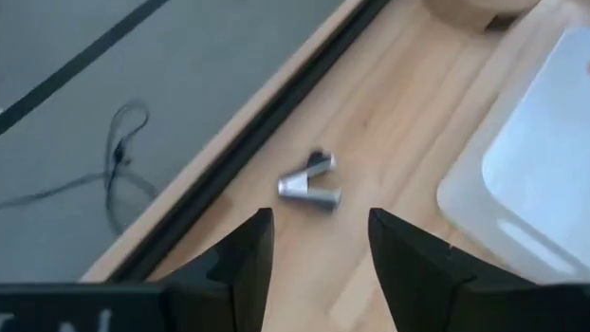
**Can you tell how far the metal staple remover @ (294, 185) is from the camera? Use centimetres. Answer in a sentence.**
The depth of the metal staple remover @ (294, 185) is 26.9 centimetres.

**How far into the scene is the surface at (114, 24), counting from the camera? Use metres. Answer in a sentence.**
In camera coordinates, the surface at (114, 24) has a depth of 1.384 metres.

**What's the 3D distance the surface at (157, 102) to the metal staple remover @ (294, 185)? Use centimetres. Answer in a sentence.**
The surface at (157, 102) and the metal staple remover @ (294, 185) are 116.0 centimetres apart.

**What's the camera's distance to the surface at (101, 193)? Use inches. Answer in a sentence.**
From the lens, the surface at (101, 193) is about 43.5 inches away.

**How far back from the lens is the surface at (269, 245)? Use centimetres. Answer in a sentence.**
The estimated depth of the surface at (269, 245) from the camera is 9.2 centimetres.

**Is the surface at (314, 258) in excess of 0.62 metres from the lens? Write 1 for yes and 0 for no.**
0

